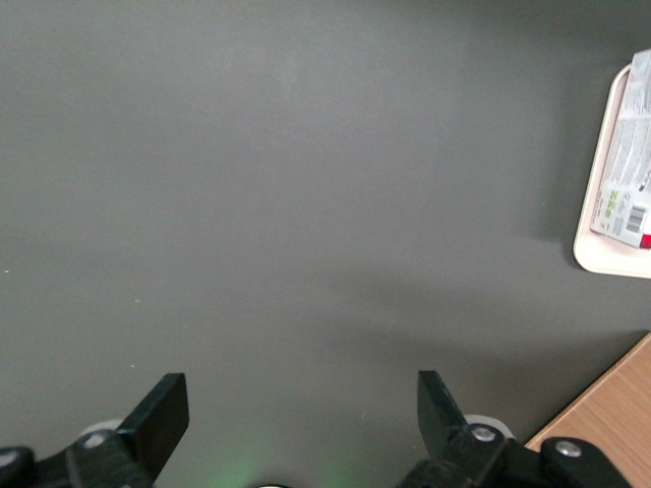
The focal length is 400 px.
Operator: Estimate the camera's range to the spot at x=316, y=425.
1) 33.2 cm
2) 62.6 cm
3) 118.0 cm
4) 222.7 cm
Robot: 2
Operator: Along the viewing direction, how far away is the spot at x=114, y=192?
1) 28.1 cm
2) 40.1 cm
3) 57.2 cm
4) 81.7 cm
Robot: 3
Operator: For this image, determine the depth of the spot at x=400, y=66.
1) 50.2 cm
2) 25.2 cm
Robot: 1
